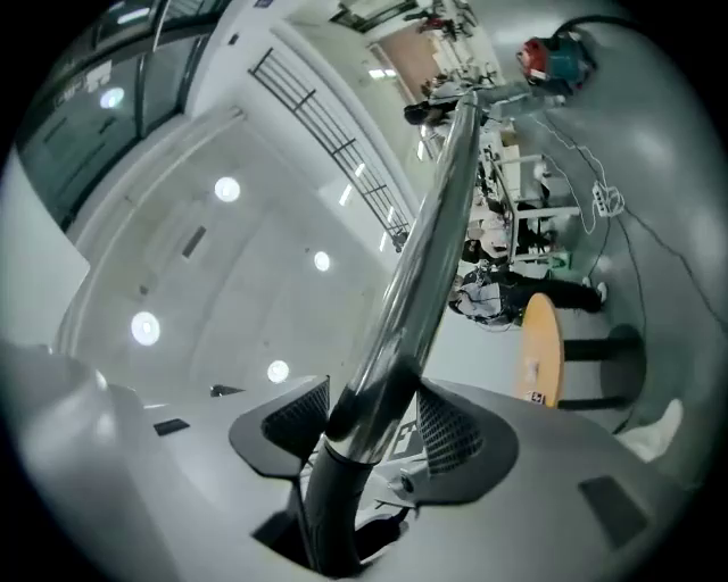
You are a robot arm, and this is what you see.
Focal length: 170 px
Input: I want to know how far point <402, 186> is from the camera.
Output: 349.8 cm.
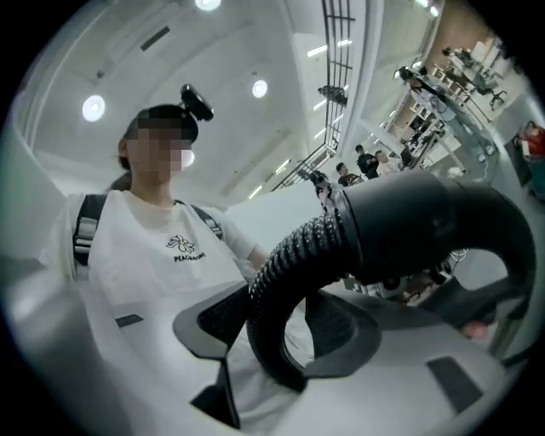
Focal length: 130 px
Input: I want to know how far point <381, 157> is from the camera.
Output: 181.3 cm.
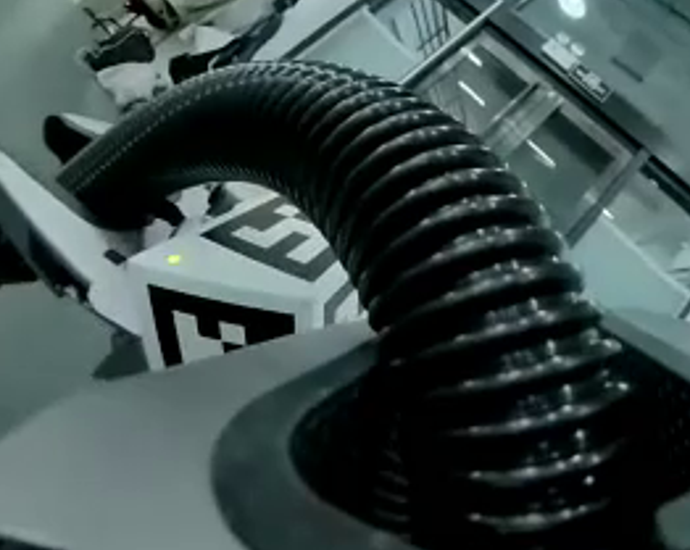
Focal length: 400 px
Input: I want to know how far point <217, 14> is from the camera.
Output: 261.0 cm.
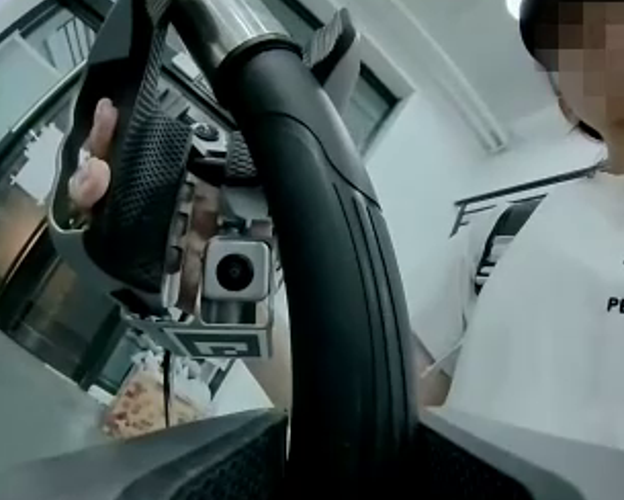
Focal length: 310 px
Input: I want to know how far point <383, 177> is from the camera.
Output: 329.8 cm.
